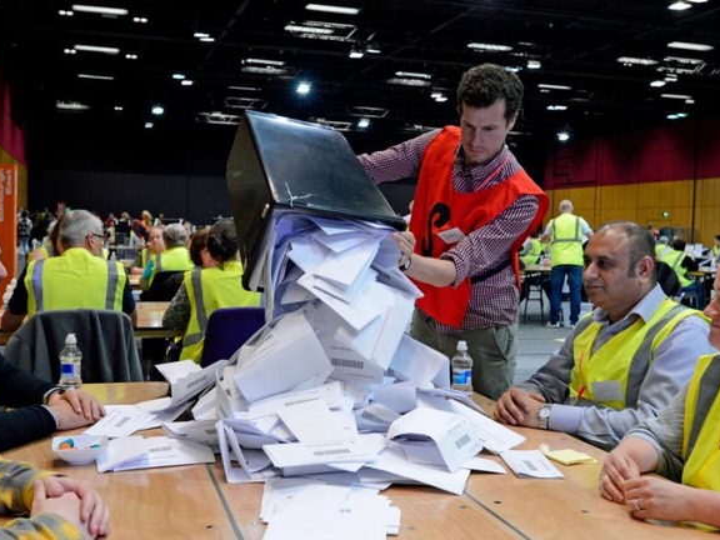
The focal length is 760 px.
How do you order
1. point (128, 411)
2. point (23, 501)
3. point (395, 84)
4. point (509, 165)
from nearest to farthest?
point (23, 501) < point (128, 411) < point (509, 165) < point (395, 84)

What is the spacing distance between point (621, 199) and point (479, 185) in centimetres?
2296

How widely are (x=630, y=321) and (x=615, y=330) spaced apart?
0.19ft

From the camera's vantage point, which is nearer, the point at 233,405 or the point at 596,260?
the point at 233,405

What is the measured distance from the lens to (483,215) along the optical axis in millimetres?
2554

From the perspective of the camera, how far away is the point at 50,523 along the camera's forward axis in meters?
1.20

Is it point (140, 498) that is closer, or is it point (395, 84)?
point (140, 498)

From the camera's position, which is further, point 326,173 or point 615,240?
point 615,240

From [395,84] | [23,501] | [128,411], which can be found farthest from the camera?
[395,84]

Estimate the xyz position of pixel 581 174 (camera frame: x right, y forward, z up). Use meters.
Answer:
(7.57, 26.08, 3.27)

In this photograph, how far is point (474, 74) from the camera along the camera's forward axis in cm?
247

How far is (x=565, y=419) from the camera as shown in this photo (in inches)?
84.7

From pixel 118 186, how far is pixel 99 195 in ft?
2.12

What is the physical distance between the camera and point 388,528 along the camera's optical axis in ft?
4.51

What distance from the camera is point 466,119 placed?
2.52 metres

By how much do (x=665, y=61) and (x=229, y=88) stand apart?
10149 mm

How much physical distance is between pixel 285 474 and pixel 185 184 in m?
24.2

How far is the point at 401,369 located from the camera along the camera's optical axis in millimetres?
1958

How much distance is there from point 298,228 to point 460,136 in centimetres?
103

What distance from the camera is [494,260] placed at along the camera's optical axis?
2.56 metres

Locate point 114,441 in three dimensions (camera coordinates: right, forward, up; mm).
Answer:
(-591, 1812, -413)

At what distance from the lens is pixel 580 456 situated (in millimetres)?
1864

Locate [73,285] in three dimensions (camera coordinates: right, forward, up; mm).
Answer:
(-1539, 4038, -84)
